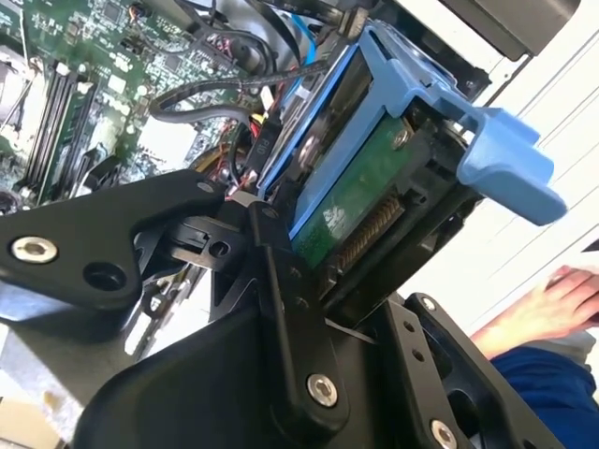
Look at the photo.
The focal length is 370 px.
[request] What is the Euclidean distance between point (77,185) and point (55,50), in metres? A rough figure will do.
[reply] Around 0.12 metres.
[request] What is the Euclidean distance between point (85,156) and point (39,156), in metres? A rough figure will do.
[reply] Around 0.05 metres.
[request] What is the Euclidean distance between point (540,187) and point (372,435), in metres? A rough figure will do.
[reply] Around 0.06 metres.
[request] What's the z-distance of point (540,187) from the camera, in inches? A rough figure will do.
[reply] It's roughly 3 inches from the lens.
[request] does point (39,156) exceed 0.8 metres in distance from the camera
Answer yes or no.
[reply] No.
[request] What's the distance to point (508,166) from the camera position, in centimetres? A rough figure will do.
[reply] Somewhere near 8 centimetres.
